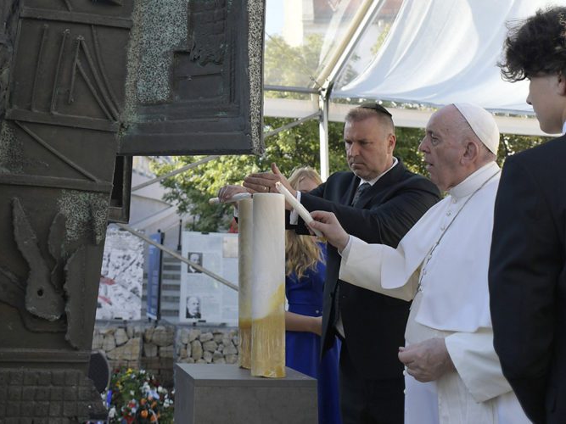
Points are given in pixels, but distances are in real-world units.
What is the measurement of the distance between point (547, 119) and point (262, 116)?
3.46 feet

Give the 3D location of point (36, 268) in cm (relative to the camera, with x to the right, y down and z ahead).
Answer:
(-77, 18, 245)

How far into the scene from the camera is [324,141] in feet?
25.1

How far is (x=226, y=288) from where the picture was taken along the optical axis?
9.01 m

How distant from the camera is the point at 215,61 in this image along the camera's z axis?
2671 millimetres

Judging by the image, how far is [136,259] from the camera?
927 centimetres

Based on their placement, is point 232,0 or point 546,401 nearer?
point 546,401

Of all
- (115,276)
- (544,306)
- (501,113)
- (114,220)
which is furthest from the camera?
(115,276)

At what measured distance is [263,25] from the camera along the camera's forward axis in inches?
107

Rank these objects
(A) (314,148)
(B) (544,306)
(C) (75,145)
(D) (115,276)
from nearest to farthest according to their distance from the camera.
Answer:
1. (B) (544,306)
2. (C) (75,145)
3. (D) (115,276)
4. (A) (314,148)

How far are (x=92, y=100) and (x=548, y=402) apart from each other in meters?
1.67

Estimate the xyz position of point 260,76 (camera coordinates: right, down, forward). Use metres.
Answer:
(-0.08, -0.46, 2.68)

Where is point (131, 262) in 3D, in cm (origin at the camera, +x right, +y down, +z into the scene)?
(-177, 59, 920)

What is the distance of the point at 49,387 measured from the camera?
8.00ft

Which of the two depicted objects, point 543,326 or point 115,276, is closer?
point 543,326

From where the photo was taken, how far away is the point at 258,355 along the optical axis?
2537 mm

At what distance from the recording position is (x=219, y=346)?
9021 millimetres

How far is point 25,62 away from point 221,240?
254 inches

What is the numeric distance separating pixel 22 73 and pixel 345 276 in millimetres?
1375

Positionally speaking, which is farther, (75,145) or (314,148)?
(314,148)

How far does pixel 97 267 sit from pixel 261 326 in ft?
1.84

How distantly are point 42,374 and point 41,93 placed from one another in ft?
2.92

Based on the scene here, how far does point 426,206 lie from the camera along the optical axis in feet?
11.6
